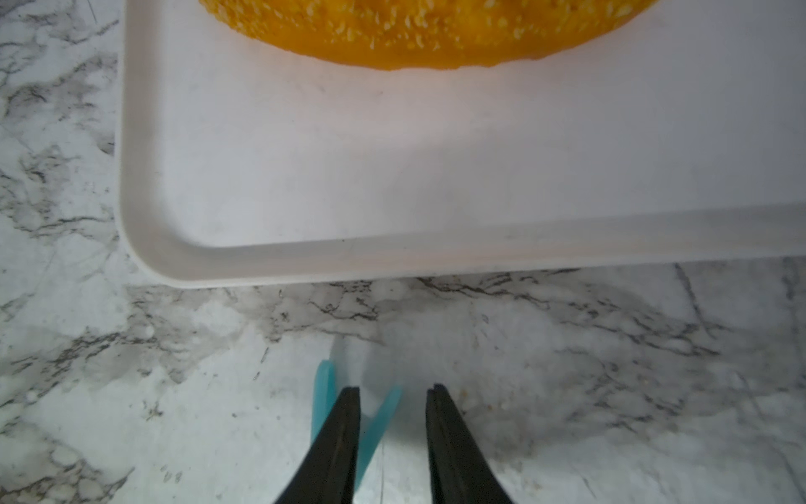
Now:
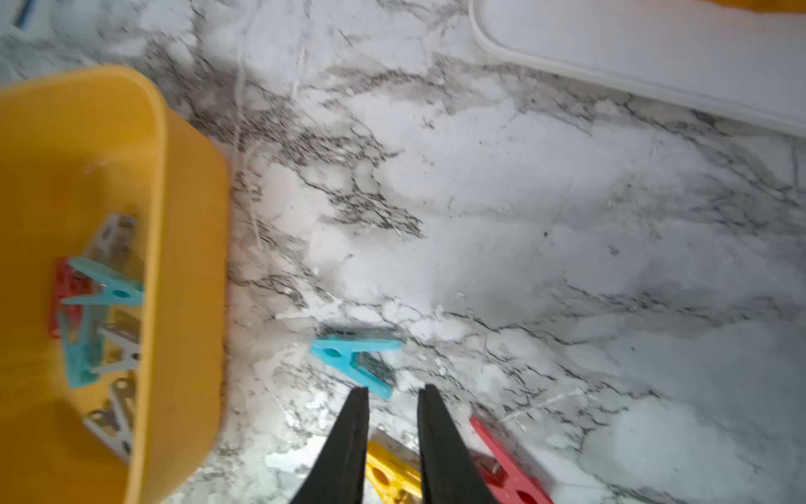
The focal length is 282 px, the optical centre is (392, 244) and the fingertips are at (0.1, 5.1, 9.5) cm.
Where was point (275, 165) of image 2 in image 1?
out of view
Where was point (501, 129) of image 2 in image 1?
[256, 378]
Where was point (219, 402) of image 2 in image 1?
out of view
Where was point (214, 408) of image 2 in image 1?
out of view
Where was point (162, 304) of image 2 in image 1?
out of view
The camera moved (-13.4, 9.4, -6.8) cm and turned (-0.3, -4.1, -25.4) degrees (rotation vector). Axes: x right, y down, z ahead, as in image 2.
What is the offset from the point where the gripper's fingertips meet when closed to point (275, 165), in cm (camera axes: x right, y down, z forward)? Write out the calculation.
In image 1: out of view, so can't triangulate
Depth ~ 20.8 cm
Right of the camera ~ -8.7 cm
Down from the camera ~ -5.5 cm
Offset = (right, down, depth) - fingertips = (-8.7, -5.5, 20.8) - (0.1, 5.1, 9.5) = (-8.8, -10.6, 11.3) cm
Is that point where the fingertips would close? no
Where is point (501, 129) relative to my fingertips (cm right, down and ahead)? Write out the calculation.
In image 1: (256, 378)
Lens distortion: small
With the camera's turn undone = (256, 378) rotated by (0.3, 4.1, 25.4) degrees = (238, 307)
Shift in x = 238 - 501 = -263 px
Pixels from centre = 238 - 392 = -154 px
Depth = (focal length * move right - pixels from centre * move ahead) / shift = (282 * (-13.4) - (-154) * (-6.8)) / (-263) = (-3778.8 - 1047.2) / (-263) = -4826 / (-263) = 18.3 cm
Right of the camera ~ 7.1 cm
Down from the camera ~ -7.0 cm
Offset = (right, down, depth) - fingertips = (7.1, -7.0, 18.3) - (0.1, 5.1, 9.5) = (7.0, -12.1, 8.8) cm
Is that point where the fingertips would close? no
